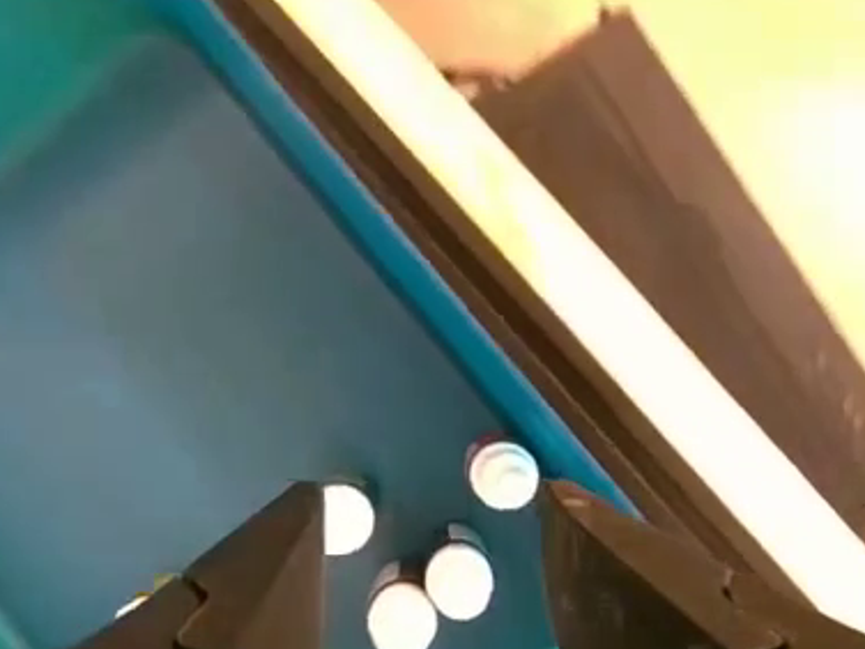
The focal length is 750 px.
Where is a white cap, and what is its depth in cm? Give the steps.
Pixel: (502, 463)
Opposite edges: (468, 475), (539, 475)
Span in the image = 539 − 468 = 71 px
Real span ≈ 1.8 cm
Depth = focal length × real span ÷ span in the image = 750 × 1.8 ÷ 71 = 19.0 cm
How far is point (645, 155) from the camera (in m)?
0.227
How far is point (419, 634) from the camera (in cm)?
19.2
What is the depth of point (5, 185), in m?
0.243
